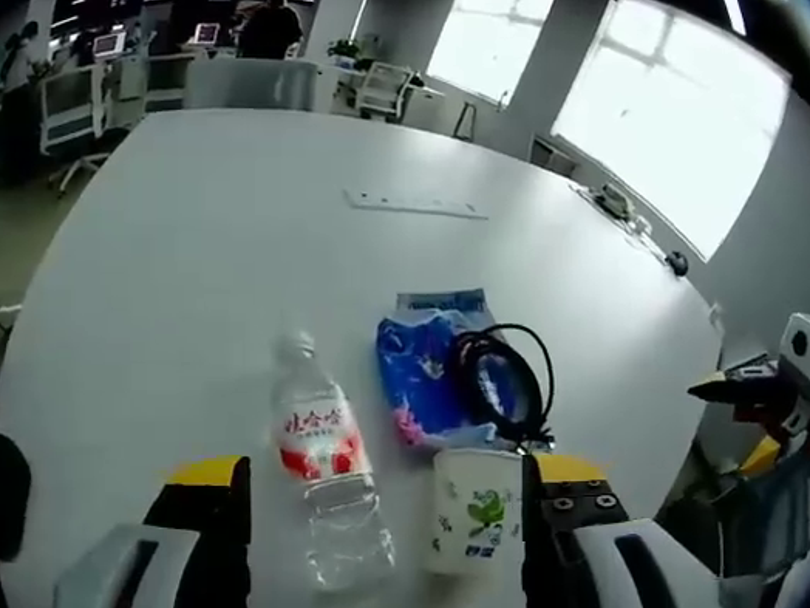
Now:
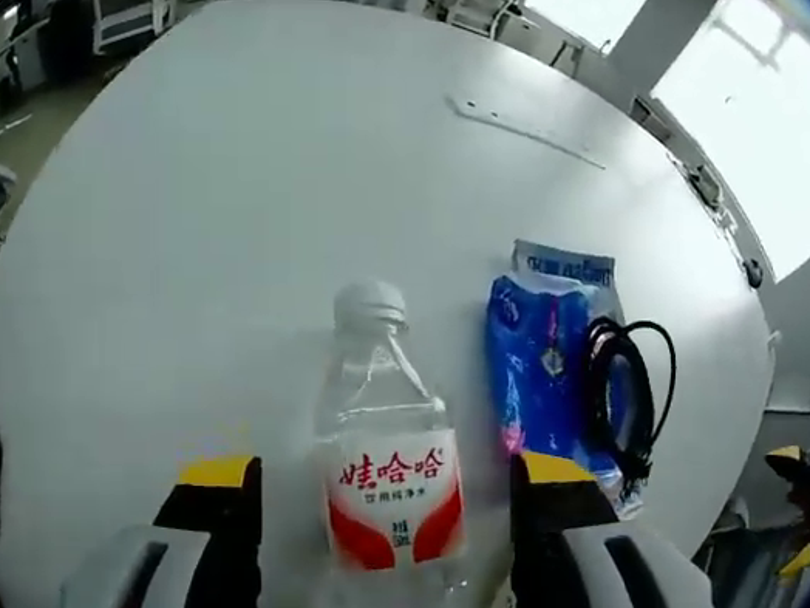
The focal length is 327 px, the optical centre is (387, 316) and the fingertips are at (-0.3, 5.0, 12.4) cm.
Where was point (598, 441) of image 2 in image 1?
[485, 417]
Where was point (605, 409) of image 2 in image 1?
[484, 394]
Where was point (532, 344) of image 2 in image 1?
[418, 360]
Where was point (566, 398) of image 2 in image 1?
[448, 391]
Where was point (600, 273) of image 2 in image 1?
[472, 302]
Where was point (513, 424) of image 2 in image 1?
[410, 418]
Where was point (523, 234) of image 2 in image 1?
[404, 287]
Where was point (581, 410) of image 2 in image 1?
[463, 397]
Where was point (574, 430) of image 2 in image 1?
[461, 413]
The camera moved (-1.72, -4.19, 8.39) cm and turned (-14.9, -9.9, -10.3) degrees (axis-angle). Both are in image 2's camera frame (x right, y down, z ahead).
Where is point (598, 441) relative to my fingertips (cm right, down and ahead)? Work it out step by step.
Match in image 1: (485, 417)
Lens distortion: too large to triangulate
Depth by eye ≈ 14.9 cm
Right of the camera ≈ 12.2 cm
Down from the camera ≈ 7.2 cm
Offset = (right, down, depth) − fingertips = (12.2, 7.2, 14.9) − (-0.3, 5.0, 12.4) = (12.5, 2.2, 2.5) cm
If I closed now, would that point be between the fingertips? no
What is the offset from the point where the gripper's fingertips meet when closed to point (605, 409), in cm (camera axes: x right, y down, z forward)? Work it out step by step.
Match in image 1: (484, 394)
Lens distortion: too large to triangulate
Depth by eye ≈ 15.5 cm
Right of the camera ≈ 12.8 cm
Down from the camera ≈ 5.4 cm
Offset = (right, down, depth) − fingertips = (12.8, 5.4, 15.5) − (-0.3, 5.0, 12.4) = (13.1, 0.4, 3.1) cm
If I closed now, would that point be between the fingertips? no
